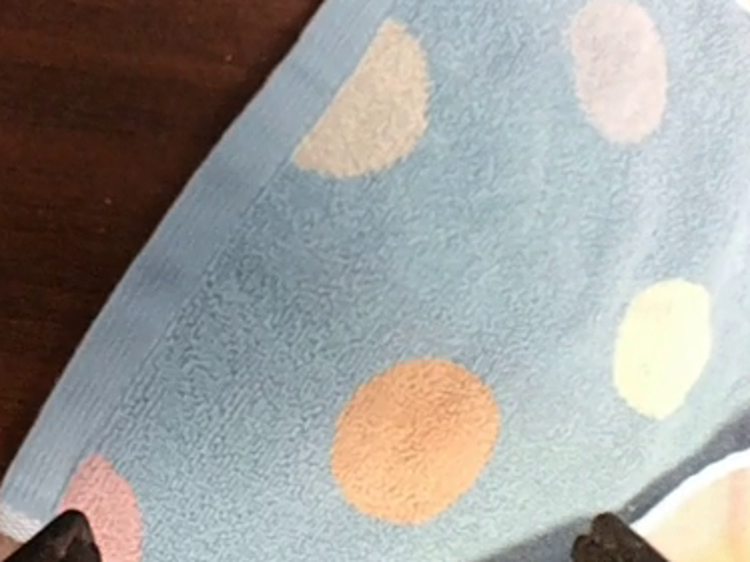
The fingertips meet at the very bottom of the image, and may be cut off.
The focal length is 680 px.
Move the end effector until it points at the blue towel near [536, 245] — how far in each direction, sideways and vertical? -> Go 0.053 m to the right and 0.004 m up.
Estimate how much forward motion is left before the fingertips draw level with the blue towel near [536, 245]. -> Around 0.095 m forward.
